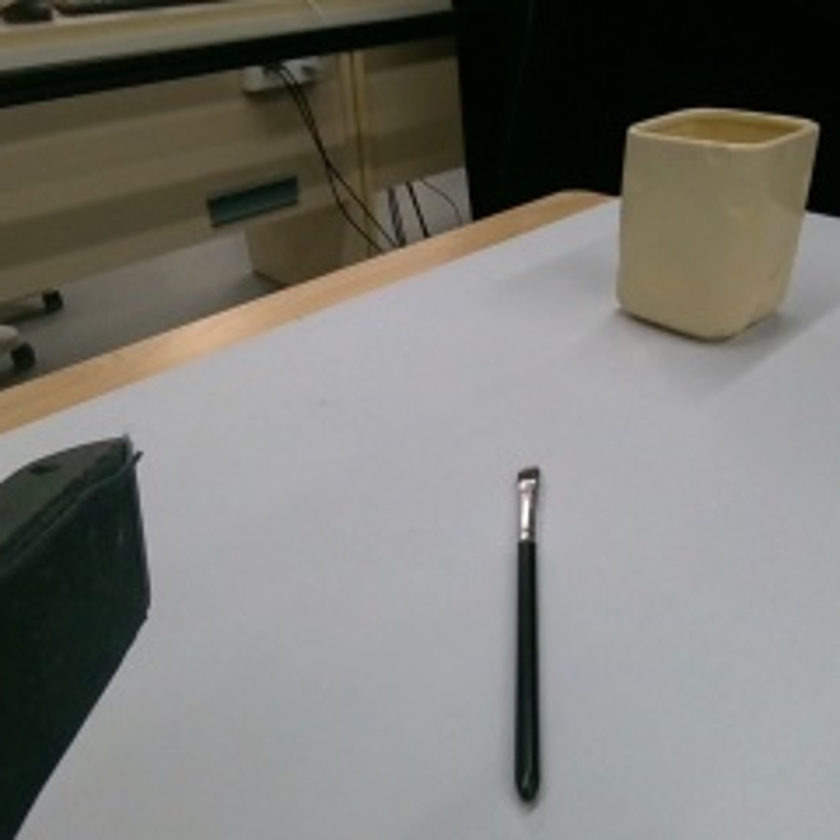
From the lens, the cup is about 37.6 cm away.
Physically, the cup is about 13.8 cm in length.
A gripper closing on the cup needs an opening of about 9.6 cm.
